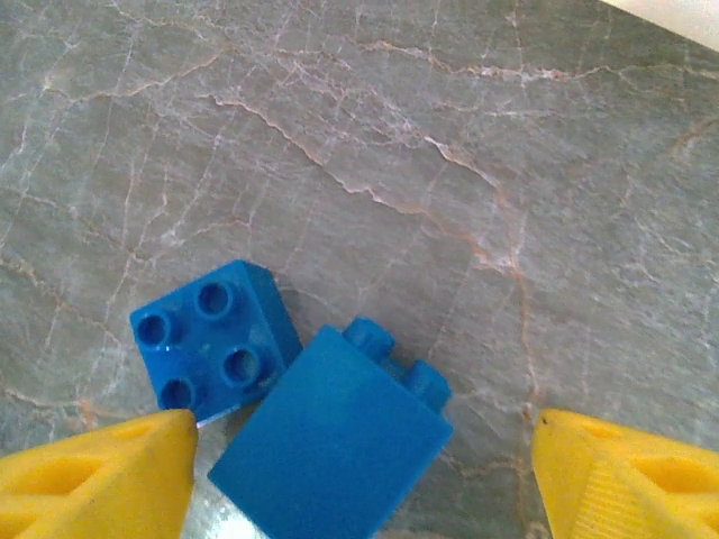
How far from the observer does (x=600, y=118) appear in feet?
0.377

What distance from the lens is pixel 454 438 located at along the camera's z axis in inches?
4.30

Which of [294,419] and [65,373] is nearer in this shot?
[294,419]

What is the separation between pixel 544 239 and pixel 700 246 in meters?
0.037

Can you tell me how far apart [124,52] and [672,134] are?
0.162 m

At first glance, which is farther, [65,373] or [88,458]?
[65,373]

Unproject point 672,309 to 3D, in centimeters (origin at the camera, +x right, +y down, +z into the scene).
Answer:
(7.5, 1.1, 10.6)

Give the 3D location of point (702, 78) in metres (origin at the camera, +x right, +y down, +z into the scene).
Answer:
(0.088, -0.049, 0.113)

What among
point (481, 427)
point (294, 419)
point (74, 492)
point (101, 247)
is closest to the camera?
point (74, 492)

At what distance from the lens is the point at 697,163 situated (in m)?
0.110

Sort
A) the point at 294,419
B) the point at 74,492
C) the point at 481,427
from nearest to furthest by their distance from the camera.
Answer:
the point at 74,492 < the point at 294,419 < the point at 481,427

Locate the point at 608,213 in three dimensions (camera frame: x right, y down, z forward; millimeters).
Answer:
(62, -13, 111)

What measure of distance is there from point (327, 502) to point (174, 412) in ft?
0.114

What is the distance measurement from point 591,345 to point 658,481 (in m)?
0.041

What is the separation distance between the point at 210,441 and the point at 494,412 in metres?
0.075

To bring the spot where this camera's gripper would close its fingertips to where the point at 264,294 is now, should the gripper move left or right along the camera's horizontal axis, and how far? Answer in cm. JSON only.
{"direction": "left", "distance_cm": 2.5}

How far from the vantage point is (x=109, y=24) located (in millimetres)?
141

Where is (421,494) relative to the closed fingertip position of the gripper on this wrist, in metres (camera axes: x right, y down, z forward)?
(0.014, 0.022, 0.015)

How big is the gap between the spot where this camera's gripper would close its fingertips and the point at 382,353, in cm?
1.8

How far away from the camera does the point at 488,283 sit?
0.113 meters

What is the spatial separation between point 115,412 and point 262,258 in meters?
0.060

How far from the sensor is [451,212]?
0.117 metres

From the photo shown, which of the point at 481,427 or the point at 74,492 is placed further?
the point at 481,427

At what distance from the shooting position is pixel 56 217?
134 mm

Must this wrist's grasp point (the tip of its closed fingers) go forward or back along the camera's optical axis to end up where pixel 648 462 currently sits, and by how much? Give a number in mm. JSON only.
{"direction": "back", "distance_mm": 24}

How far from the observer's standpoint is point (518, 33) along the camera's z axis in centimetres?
12.1

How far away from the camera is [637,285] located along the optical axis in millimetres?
108
